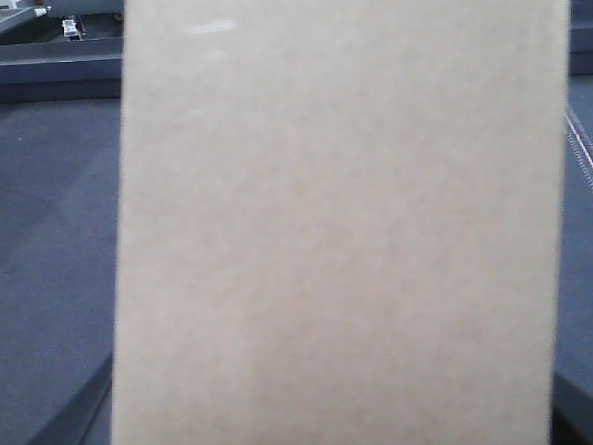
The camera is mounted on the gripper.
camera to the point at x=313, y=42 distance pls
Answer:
7.2 centimetres
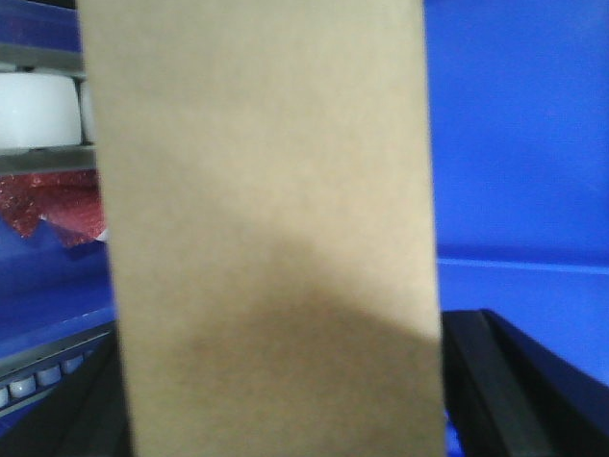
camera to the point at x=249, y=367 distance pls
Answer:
7.8 centimetres
